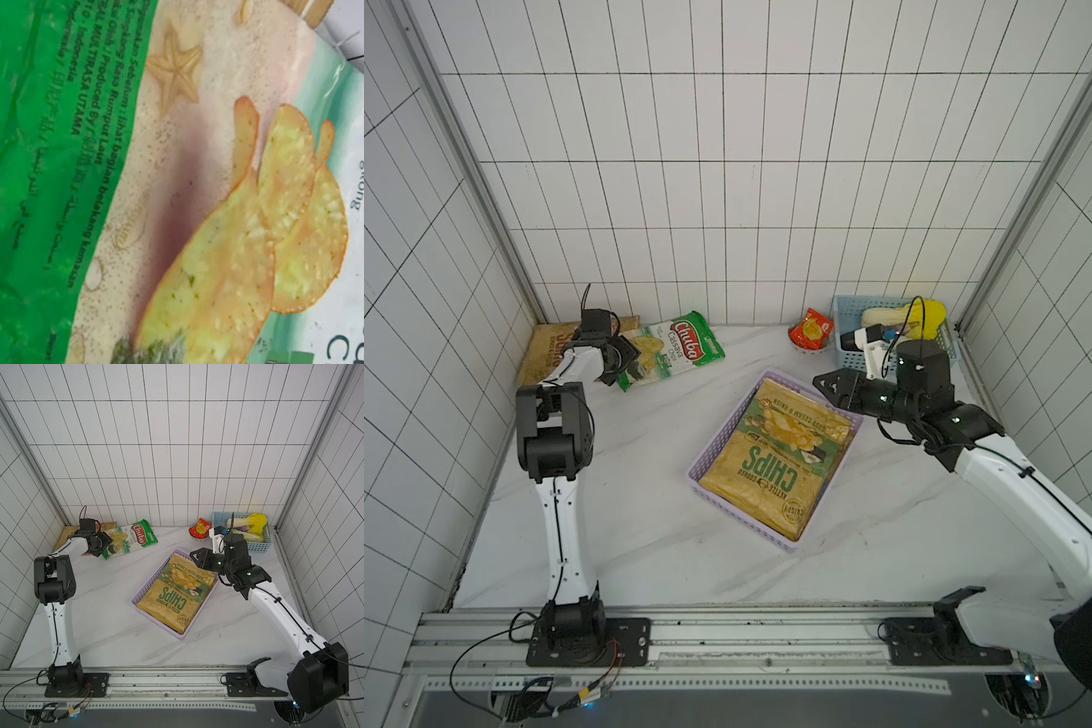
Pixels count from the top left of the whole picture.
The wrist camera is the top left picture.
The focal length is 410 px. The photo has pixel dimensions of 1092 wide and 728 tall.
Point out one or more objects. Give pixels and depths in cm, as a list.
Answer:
- green-and-white Chuba cassava chips bag [216,207]: 13.5 cm

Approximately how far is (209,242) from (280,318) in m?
0.05

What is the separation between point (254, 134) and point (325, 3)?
0.05 metres

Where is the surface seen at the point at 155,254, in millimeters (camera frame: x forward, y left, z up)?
(122, 9, -20)

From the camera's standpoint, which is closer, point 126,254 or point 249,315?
point 126,254

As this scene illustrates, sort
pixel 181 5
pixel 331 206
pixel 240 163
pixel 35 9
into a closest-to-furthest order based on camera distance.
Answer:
pixel 35 9 → pixel 181 5 → pixel 240 163 → pixel 331 206

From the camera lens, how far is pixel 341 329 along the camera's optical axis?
0.620 feet

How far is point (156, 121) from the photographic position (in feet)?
0.38

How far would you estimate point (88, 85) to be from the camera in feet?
0.32

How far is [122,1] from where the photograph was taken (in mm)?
102

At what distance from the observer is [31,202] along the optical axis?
93mm

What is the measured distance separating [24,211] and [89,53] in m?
0.04

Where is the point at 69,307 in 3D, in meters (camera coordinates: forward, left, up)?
(0.105, 0.030, -0.031)

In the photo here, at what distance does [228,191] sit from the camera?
0.14 m

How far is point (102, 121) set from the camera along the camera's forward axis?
103 mm

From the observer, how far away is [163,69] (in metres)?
0.12

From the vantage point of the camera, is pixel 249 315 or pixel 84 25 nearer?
pixel 84 25

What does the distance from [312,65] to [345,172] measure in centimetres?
4.7
